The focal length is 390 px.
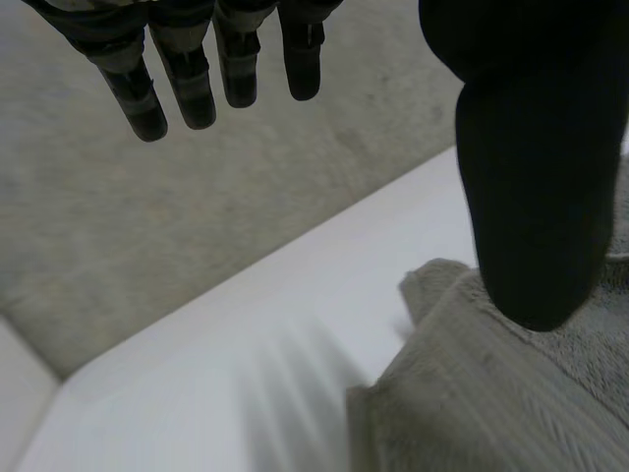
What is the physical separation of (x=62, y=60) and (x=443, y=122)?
24.34 inches

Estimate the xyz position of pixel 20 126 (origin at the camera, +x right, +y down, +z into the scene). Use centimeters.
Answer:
(-39.9, -15.3, 51.6)

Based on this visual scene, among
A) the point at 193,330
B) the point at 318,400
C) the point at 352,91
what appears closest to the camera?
the point at 318,400

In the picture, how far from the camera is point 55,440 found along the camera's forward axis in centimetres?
43.0

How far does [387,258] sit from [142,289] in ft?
1.293

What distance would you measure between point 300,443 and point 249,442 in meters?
0.050

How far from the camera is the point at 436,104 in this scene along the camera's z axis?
0.710 metres

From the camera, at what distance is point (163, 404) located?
15.52 inches

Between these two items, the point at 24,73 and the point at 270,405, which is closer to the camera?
the point at 270,405

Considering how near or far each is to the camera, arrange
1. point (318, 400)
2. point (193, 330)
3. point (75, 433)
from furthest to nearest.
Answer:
point (193, 330) → point (75, 433) → point (318, 400)

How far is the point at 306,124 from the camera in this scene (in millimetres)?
640

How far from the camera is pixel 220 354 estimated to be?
0.435 meters

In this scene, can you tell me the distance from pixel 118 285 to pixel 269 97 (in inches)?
14.87

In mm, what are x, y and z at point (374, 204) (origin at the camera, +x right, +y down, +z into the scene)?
(98, -58, 638)

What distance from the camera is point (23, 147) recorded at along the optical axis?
0.522 meters

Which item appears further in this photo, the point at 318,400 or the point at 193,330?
the point at 193,330

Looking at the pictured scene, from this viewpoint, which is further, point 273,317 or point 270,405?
point 273,317

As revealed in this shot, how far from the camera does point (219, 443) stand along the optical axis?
310mm

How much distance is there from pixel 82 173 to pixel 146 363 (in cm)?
28.5

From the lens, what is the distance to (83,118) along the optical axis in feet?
1.761

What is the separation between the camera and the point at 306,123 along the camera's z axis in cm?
63.9

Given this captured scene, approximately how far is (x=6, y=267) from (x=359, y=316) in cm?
51.1

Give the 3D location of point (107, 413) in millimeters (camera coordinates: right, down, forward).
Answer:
(-233, 196, 429)
